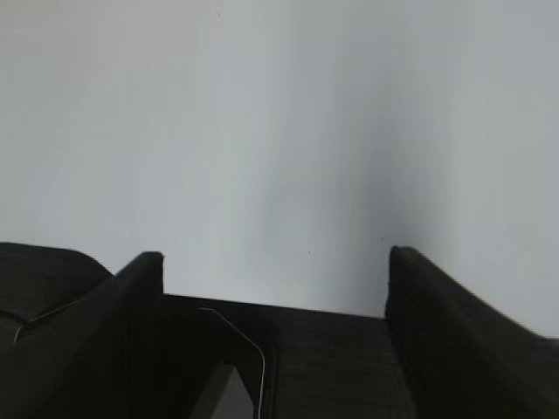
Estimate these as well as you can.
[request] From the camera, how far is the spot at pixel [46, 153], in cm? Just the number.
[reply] 33.0
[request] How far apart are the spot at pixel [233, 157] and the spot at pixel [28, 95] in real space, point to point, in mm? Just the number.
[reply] 169
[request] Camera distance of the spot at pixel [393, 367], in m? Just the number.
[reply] 0.881
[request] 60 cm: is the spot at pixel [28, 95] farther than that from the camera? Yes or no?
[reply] no
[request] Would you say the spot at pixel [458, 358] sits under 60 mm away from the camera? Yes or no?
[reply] no
